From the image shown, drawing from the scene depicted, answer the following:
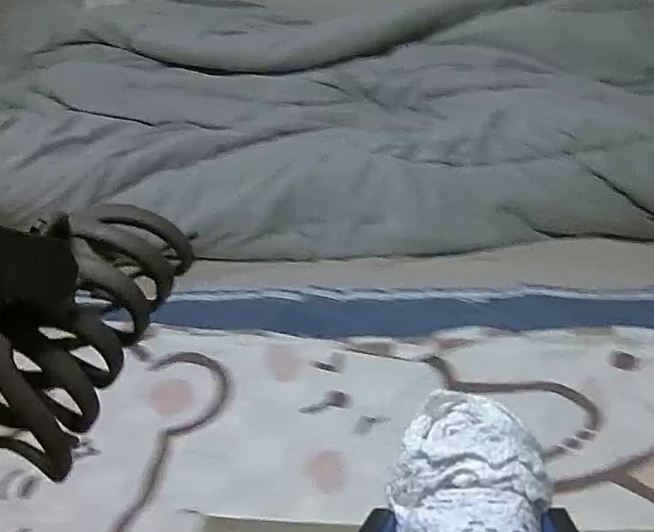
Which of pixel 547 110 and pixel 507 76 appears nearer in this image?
pixel 547 110

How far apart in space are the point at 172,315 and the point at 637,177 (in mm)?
534

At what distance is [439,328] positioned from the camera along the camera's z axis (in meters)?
0.578

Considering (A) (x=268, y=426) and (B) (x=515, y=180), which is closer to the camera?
(A) (x=268, y=426)

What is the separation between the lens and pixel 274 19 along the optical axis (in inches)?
44.36

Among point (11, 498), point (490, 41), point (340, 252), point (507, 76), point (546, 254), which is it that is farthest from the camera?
point (490, 41)

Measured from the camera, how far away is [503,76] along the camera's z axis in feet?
2.791

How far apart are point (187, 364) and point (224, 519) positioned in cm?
22.1

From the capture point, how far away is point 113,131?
2.772ft

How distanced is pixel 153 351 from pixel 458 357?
0.940ft

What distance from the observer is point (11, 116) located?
32.73 inches

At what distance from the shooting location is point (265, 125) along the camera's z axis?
2.794ft

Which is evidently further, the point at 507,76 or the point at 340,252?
the point at 507,76

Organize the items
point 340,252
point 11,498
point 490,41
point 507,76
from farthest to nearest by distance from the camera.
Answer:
point 490,41
point 507,76
point 340,252
point 11,498

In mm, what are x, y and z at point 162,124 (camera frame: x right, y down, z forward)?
(-236, -201, 870)

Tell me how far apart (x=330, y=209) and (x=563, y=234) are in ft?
0.897

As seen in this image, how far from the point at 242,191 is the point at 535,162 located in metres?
0.345

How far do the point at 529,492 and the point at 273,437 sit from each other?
383 mm

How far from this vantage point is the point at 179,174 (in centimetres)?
79.5

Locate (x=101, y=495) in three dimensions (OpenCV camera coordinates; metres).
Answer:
(-0.181, 0.166, 0.453)

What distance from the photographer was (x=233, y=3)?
45.30 inches

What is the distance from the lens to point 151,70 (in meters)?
0.966

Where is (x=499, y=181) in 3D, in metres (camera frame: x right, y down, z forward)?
(0.194, -0.099, 0.712)
